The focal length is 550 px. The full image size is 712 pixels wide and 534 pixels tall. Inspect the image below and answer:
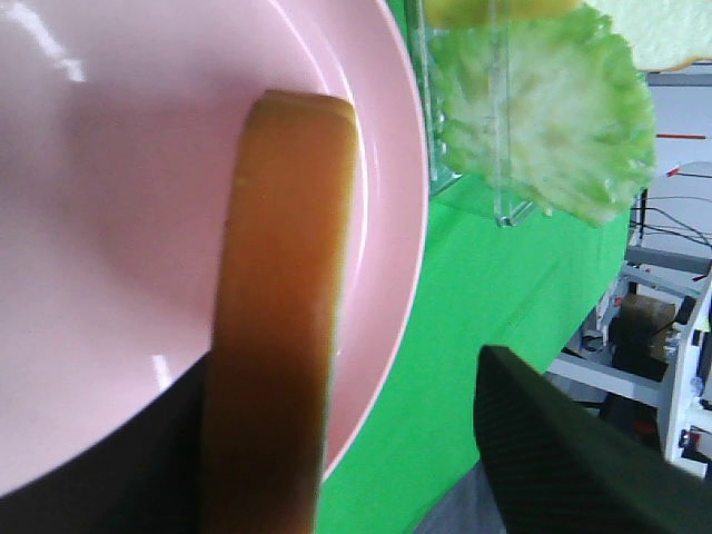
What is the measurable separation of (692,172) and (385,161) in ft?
11.10

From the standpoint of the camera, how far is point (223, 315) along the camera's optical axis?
75mm

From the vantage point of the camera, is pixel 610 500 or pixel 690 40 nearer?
pixel 610 500

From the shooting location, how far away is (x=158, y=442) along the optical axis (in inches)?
3.18

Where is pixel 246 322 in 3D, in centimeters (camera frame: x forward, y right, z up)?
(7.4, -1.5, -1.1)

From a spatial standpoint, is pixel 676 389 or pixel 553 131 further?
pixel 676 389

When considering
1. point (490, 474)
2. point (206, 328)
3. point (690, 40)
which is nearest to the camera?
point (490, 474)

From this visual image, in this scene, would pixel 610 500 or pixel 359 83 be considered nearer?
pixel 610 500

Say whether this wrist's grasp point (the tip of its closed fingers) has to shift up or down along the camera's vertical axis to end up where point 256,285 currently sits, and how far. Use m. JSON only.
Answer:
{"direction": "up", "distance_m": 0.026}

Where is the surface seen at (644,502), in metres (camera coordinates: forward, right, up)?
(0.064, 0.034, -0.030)

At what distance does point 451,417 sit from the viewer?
1.209 feet

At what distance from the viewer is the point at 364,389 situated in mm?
231

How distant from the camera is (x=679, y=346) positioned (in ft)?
4.97

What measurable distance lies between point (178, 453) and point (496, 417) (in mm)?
58

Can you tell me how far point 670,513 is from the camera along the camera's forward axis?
0.201ft

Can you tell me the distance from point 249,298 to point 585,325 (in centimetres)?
333.4

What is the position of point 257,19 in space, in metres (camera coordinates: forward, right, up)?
(0.177, -0.031, 0.072)

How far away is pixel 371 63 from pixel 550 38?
0.07 metres

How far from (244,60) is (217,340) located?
0.419 feet

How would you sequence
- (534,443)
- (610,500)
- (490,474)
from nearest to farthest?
(610,500) → (534,443) → (490,474)

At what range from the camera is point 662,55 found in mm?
297

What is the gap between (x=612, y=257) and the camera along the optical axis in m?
0.62

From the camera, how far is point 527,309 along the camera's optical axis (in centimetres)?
44.7

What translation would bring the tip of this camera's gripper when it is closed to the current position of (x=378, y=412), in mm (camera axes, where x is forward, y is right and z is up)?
(174, 13, -59)

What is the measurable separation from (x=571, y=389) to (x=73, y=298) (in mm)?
3325

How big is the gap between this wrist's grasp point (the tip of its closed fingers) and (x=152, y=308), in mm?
81

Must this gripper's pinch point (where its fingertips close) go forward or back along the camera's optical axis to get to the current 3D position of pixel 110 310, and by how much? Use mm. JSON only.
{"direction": "forward", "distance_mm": 40}
